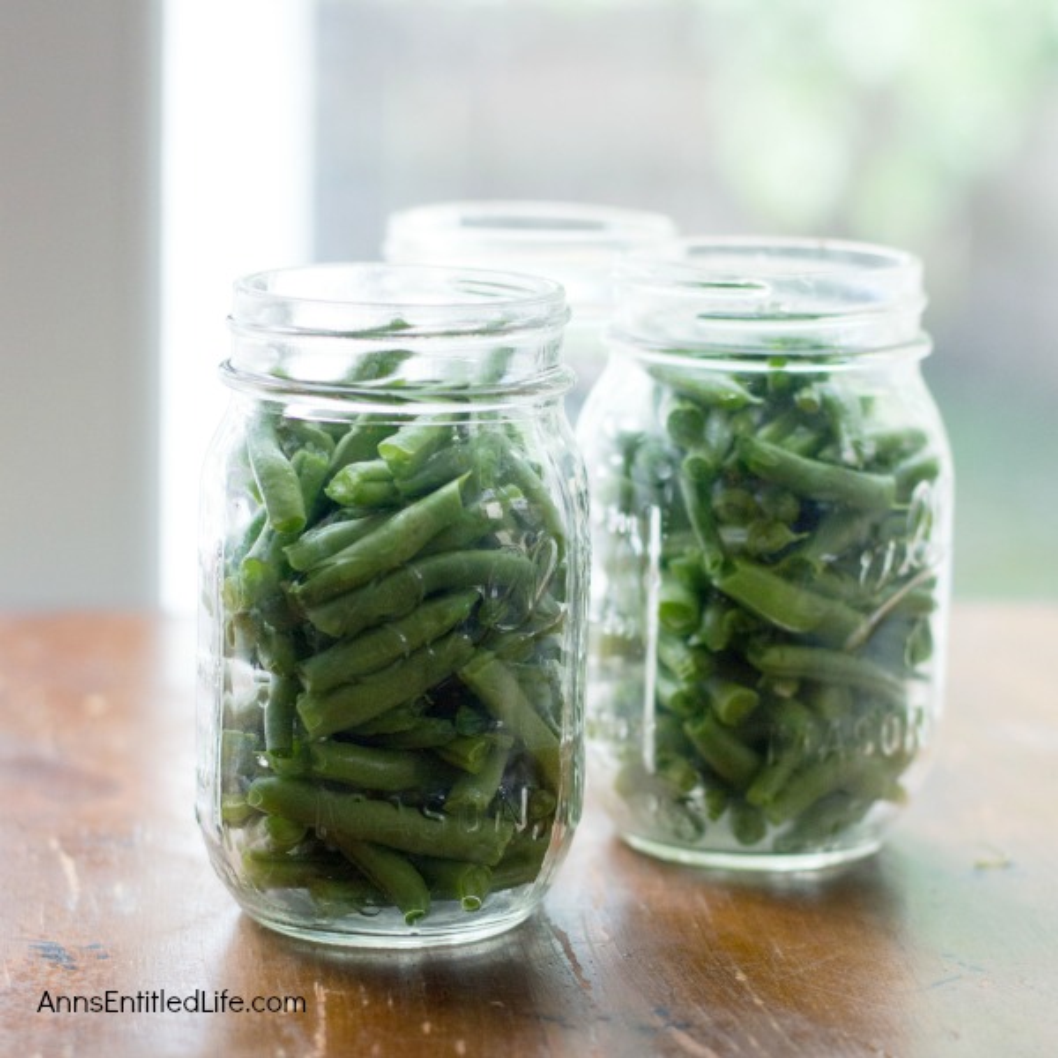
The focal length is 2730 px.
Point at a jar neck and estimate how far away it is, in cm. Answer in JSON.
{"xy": [399, 335], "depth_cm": 55.5}
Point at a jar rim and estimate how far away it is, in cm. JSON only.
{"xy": [392, 300], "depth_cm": 60.5}
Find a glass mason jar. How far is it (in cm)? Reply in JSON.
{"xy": [394, 603], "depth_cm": 55.2}
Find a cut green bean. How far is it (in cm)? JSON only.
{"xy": [381, 822], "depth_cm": 55.5}
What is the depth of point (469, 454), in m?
0.561
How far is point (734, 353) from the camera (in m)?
0.616
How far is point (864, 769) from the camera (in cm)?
61.8
